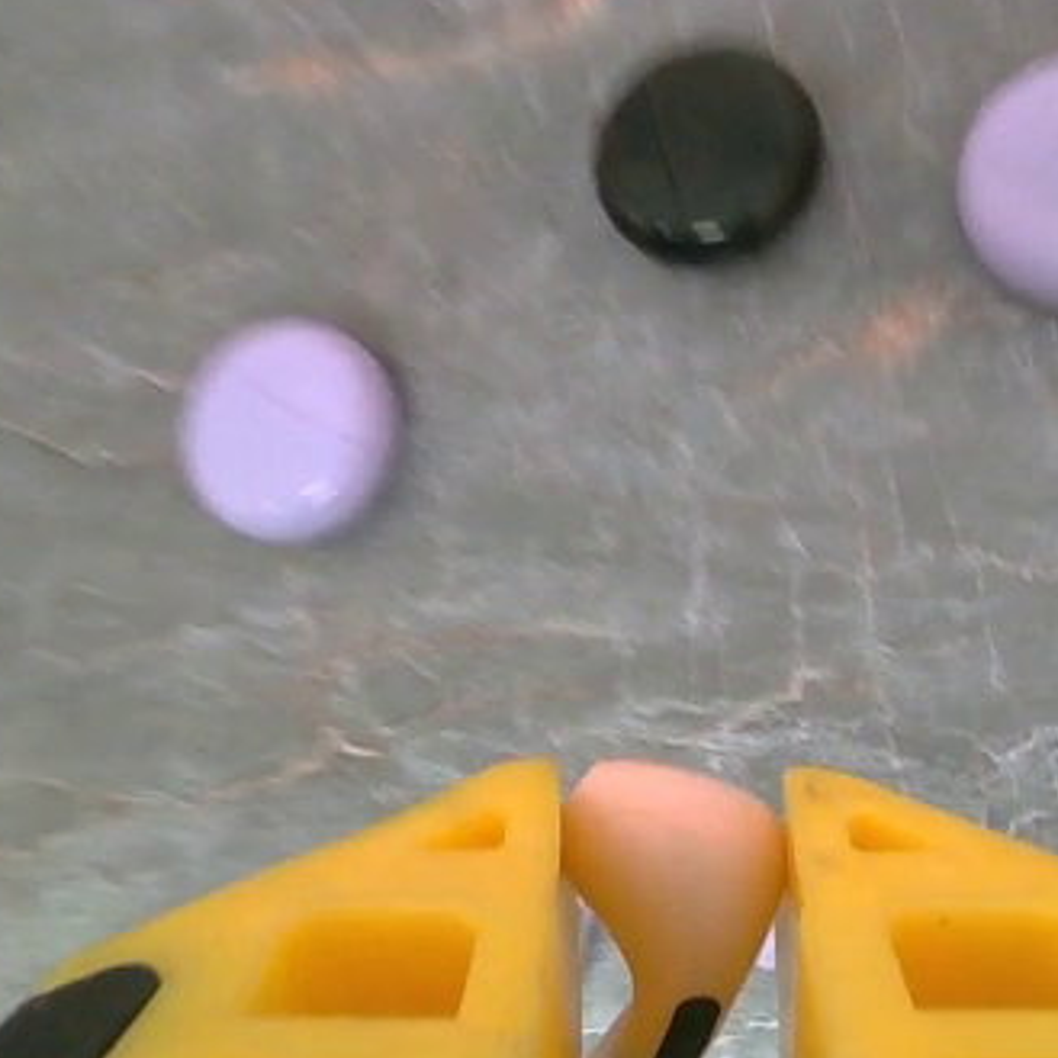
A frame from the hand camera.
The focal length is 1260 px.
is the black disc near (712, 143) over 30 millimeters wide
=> Yes
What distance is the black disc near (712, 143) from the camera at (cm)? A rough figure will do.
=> 26
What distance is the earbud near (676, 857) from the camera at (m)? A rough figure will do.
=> 0.08
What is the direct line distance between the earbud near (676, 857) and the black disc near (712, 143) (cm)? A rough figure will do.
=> 19
